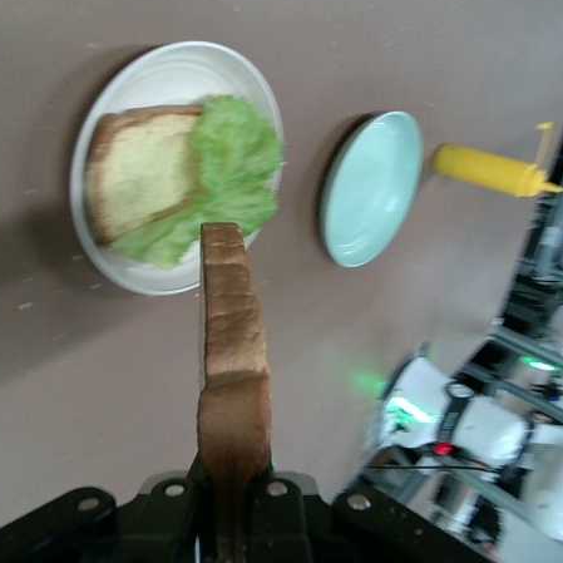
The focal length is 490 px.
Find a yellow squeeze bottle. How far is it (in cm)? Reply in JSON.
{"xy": [489, 168], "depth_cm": 72.7}
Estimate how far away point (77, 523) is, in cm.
10.2
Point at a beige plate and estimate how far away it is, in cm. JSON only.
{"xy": [152, 67], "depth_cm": 33.4}
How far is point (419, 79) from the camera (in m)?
0.64
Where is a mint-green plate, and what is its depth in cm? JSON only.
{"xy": [370, 187], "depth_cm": 64.2}
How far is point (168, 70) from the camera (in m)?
0.35
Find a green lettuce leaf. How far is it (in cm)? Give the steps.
Location: (232, 163)
Edges: (167, 266), (265, 117)
Span in the image = √((265 − 167)² + (266 − 117)²) = 178 px
Real span ≈ 15.4 cm
Depth = focal length × real span ÷ span in the image = 490 × 15.4 ÷ 178 = 42.4 cm
